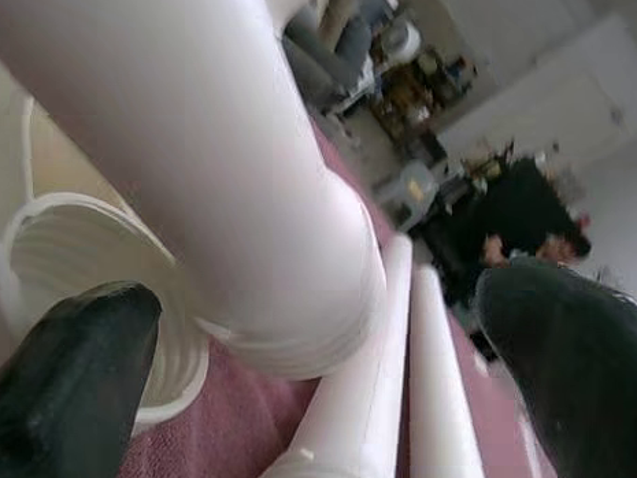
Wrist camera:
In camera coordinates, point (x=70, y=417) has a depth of 0.066 metres.
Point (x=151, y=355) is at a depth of 0.098 metres.
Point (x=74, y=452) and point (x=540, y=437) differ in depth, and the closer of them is point (x=74, y=452).
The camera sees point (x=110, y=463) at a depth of 0.078 metres.
